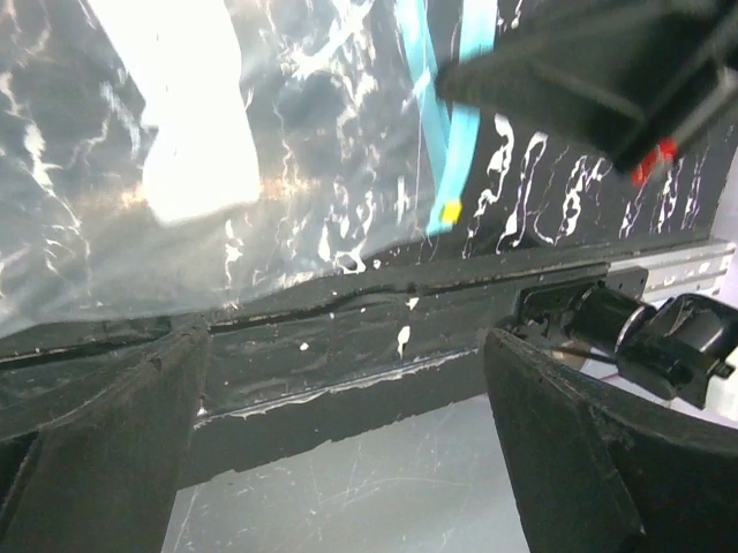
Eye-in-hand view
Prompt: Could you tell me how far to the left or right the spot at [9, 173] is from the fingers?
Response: Left: 16.2 cm

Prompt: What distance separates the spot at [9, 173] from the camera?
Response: 23.7 cm

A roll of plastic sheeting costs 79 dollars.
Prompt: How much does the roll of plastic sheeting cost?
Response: 79 dollars

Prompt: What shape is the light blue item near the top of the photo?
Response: It is a long, narrow strip that looks folded into a V.

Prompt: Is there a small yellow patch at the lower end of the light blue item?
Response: Yes, there is a small yellow patch at its lower end.

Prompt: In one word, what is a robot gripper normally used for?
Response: Grasping

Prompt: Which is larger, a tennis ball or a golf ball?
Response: A tennis ball is larger than a golf ball.

